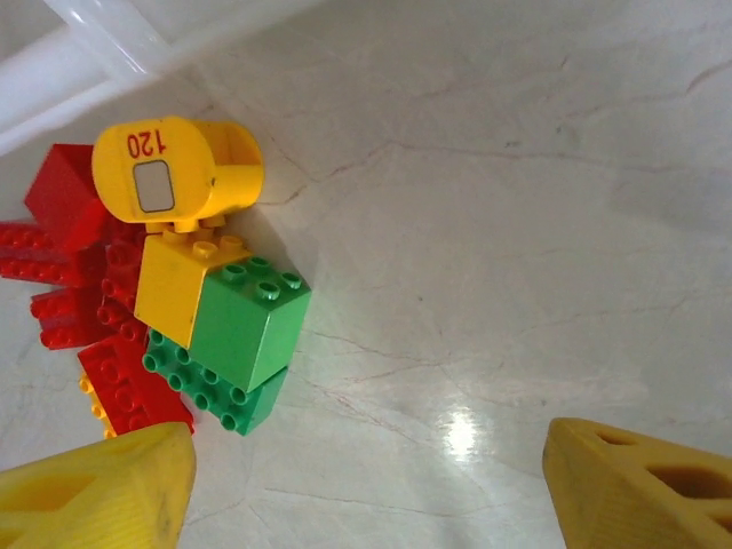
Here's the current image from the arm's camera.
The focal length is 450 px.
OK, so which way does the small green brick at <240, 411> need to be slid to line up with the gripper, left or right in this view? right
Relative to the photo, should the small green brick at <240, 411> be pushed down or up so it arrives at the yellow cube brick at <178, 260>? up
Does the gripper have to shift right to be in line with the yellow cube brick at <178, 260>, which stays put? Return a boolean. false
